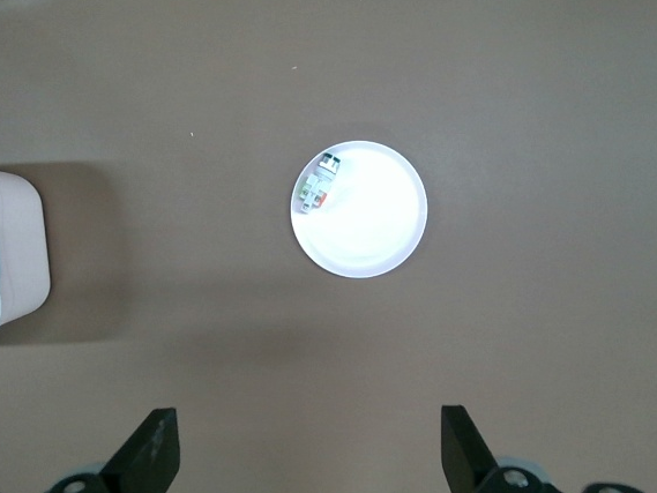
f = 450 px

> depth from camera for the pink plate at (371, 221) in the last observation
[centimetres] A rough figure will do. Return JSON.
{"value_cm": 62}
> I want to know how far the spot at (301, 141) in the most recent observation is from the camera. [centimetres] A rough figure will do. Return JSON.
{"value_cm": 62}
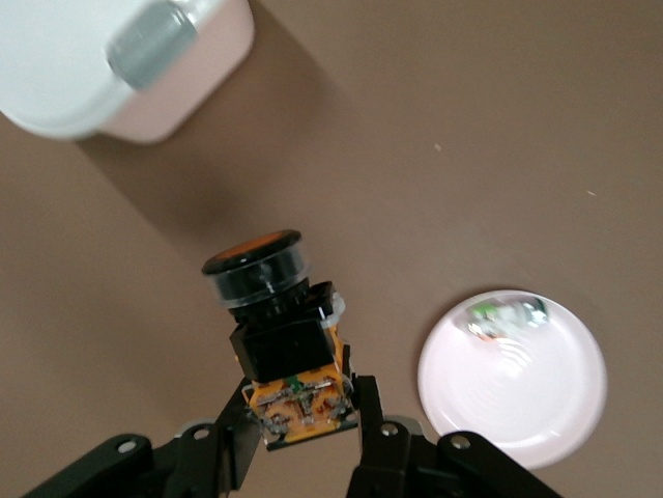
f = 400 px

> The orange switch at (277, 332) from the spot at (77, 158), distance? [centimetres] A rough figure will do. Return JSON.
{"value_cm": 45}
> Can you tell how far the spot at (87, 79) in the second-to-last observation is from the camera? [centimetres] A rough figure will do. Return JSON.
{"value_cm": 62}
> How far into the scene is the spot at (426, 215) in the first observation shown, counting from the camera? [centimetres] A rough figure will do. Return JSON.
{"value_cm": 61}
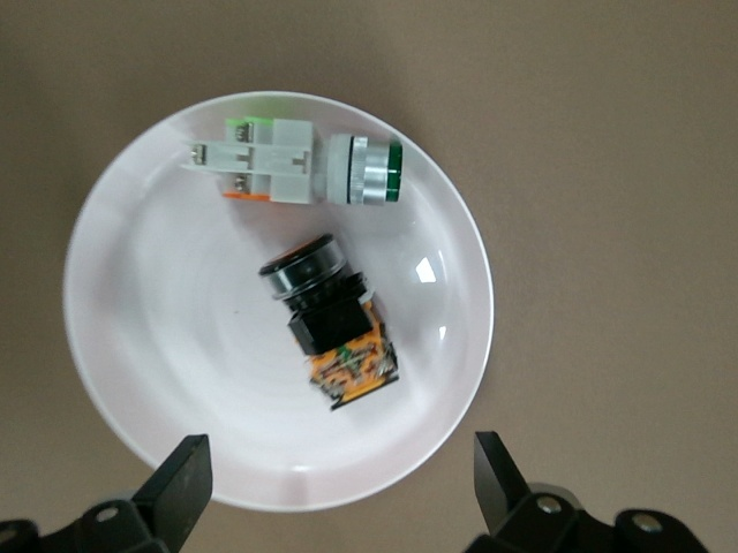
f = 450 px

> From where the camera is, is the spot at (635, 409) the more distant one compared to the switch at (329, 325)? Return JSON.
{"value": true}
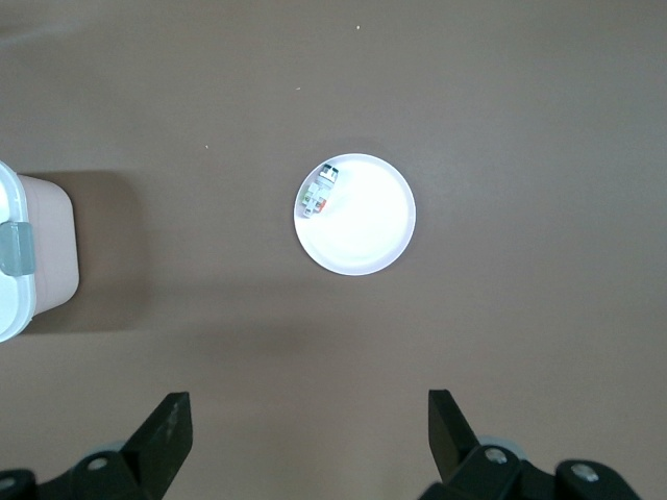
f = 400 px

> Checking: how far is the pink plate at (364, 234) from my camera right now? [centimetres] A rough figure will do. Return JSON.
{"value_cm": 63}
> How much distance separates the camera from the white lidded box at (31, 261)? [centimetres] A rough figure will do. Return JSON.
{"value_cm": 50}
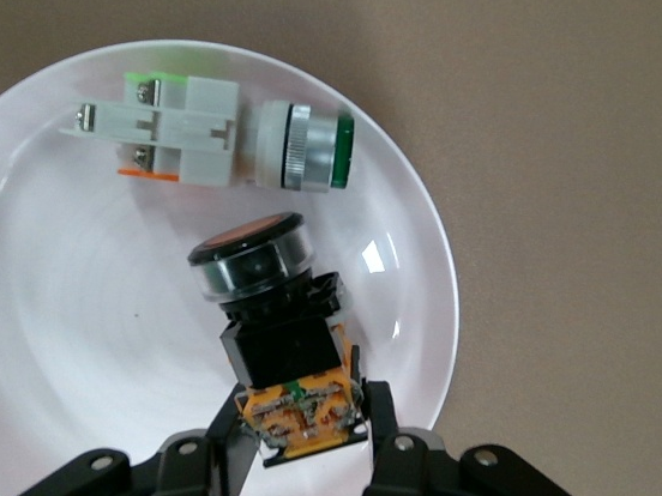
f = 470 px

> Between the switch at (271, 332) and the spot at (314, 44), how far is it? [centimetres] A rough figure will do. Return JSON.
{"value_cm": 10}
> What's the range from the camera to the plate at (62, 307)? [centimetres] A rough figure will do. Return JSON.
{"value_cm": 17}
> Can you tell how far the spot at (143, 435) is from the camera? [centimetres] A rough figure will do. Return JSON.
{"value_cm": 18}
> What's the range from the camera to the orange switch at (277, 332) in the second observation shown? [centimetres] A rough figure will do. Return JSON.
{"value_cm": 13}
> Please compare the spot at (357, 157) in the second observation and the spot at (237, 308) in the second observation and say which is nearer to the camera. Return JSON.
{"value": "spot at (237, 308) in the second observation"}
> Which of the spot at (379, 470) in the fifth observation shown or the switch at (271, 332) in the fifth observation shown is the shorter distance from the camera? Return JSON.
{"value": "spot at (379, 470) in the fifth observation shown"}
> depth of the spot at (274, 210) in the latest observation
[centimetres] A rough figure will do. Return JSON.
{"value_cm": 17}
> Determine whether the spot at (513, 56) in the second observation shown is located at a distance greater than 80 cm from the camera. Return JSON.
{"value": false}
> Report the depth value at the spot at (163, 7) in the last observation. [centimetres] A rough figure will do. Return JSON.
{"value_cm": 16}
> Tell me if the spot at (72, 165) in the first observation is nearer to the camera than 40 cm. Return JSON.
{"value": false}
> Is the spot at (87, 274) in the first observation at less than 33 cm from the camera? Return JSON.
{"value": false}
